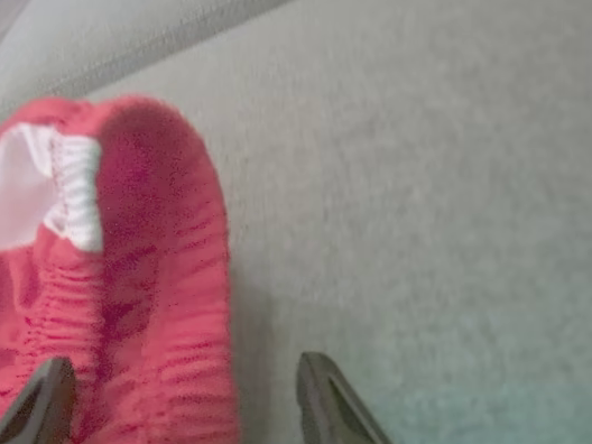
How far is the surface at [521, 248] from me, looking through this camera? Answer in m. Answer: Depth: 0.124 m.
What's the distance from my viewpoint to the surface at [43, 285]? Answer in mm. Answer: Somewhere near 111 mm.
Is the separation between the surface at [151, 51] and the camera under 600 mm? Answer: Yes.
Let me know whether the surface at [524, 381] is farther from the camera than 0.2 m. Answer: No.
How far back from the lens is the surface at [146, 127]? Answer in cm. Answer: Close to 11.1 cm.
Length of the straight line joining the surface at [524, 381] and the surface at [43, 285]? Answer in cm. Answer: About 9.5 cm apart.
